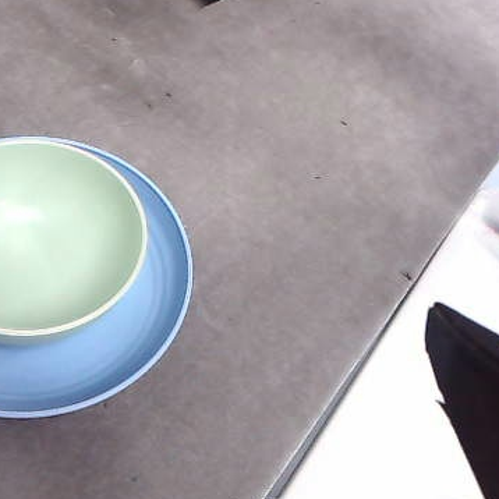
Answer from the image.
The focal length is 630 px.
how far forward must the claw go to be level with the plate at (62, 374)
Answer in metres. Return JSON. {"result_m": 0.204}
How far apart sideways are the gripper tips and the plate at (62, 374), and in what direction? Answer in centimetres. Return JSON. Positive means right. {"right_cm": -7.9}
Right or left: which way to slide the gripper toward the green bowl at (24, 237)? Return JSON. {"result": "left"}
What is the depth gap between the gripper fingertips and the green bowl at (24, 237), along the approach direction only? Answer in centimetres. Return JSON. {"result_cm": 27.8}
